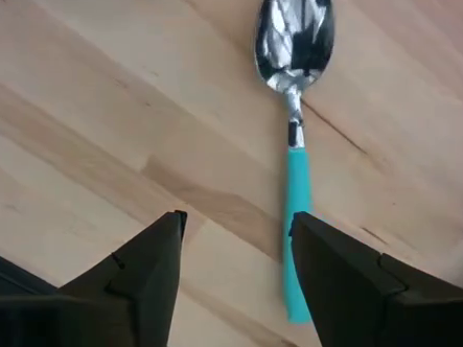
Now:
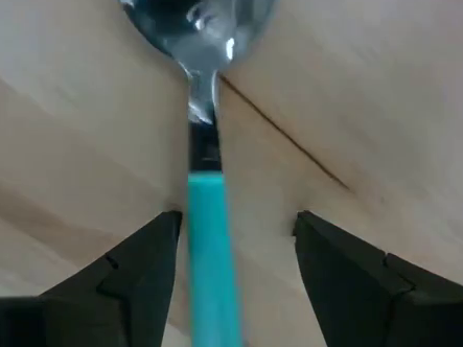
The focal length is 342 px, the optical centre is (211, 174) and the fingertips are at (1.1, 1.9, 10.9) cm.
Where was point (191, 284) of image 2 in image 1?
[286, 219]
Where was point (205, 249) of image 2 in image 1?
[295, 194]
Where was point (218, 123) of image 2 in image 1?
[303, 121]
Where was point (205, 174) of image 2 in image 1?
[294, 150]
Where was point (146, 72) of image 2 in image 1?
[258, 99]
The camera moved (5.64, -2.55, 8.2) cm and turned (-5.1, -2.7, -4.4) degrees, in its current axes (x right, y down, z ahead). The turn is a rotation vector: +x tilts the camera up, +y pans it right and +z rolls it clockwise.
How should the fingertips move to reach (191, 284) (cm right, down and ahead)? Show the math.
In image 1: (286, 219)
Lens distortion: small
Corrected for the turn = (286, 219) rotated by (5.1, 2.7, 4.4) degrees = (300, 195)
Disparity in x = 300 - 191 = 109 px
Pixels from centre = 300 - 211 = 89 px
Depth = (focal length * move right - pixels from centre * move ahead) / disparity = (342 * 5.64 - 89 * 8.2) / 109 = (1928.88 - 729.8) / 109 = 1199.08 / 109 = 11.0 cm
Right of the camera = (x - centre x) * depth / focal length = (191 - 211) * 11.0 / 342 = -0.6 cm
Down from the camera = (y - centre y) * depth / focal length = (284 - 174) * 11.0 / 342 = 3.5 cm
Offset = (right, down, depth) - fingertips = (-0.6, 3.5, 11.0) - (1.1, 1.9, 10.9) = (-1.7, 1.6, 0.1) cm
Would closing now pinch that exact spot? maybe
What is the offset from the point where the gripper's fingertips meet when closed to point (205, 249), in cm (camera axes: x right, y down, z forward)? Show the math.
In image 1: (295, 194)
Lens distortion: small
Corrected for the turn = (295, 194) rotated by (5.1, 2.7, 4.4) degrees = (311, 171)
Disparity in x = 311 - 205 = 106 px
Pixels from centre = 311 - 211 = 100 px
Depth = (focal length * move right - pixels from centre * move ahead) / disparity = (342 * 5.64 - 100 * 8.2) / 106 = (1928.88 - 820) / 106 = 1108.88 / 106 = 10.5 cm
Right of the camera = (x - centre x) * depth / focal length = (205 - 211) * 10.5 / 342 = -0.2 cm
Down from the camera = (y - centre y) * depth / focal length = (249 - 174) * 10.5 / 342 = 2.3 cm
Offset = (right, down, depth) - fingertips = (-0.2, 2.3, 10.5) - (1.1, 1.9, 10.9) = (-1.3, 0.4, -0.4) cm
Would closing now pinch that exact spot? yes
